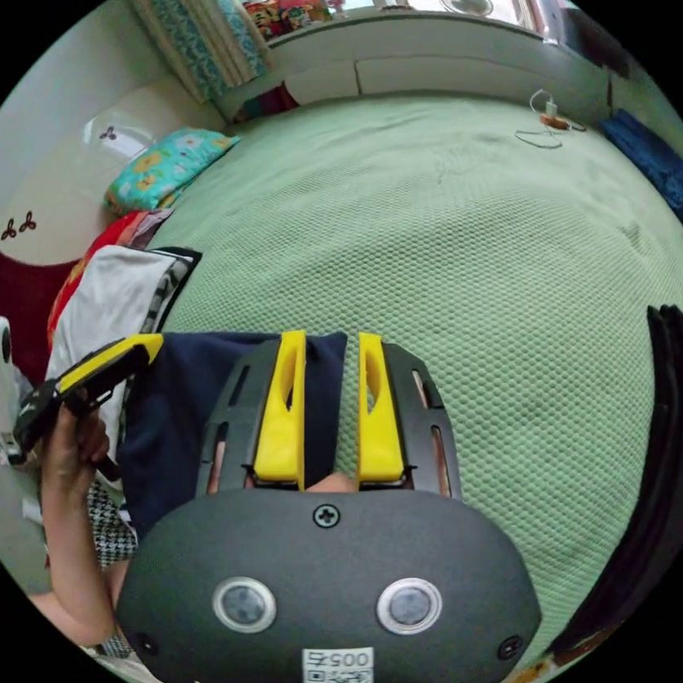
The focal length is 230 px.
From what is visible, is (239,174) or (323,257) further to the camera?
(239,174)

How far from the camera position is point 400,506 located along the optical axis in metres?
0.046

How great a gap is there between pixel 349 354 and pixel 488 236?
19.7 cm

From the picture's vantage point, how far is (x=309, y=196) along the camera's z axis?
1.034 feet

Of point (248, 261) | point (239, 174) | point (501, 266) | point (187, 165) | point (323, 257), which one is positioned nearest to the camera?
point (501, 266)

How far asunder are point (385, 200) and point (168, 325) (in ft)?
1.160

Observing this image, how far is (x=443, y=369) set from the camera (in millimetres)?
168

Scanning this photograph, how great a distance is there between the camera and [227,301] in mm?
263

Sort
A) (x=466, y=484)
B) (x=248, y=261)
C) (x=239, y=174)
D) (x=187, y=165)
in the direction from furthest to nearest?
1. (x=187, y=165)
2. (x=239, y=174)
3. (x=248, y=261)
4. (x=466, y=484)

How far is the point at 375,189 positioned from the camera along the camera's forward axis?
282 millimetres

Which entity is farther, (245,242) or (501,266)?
(245,242)

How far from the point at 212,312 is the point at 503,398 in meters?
0.320

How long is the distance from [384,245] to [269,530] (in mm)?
248

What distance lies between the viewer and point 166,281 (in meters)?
0.274

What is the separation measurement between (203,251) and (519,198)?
493 millimetres

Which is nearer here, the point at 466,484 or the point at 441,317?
the point at 466,484

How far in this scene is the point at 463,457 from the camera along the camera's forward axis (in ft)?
0.458

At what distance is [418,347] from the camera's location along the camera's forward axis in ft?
0.596

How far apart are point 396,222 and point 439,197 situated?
78 millimetres

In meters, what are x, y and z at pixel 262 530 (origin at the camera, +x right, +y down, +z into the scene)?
(-0.018, 0.044, 0.040)

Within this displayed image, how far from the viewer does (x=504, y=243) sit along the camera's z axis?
196 mm

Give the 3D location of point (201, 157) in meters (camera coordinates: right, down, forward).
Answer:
(-0.536, -0.710, 0.610)

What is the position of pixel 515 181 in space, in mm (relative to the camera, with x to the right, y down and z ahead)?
(262, -238, 233)
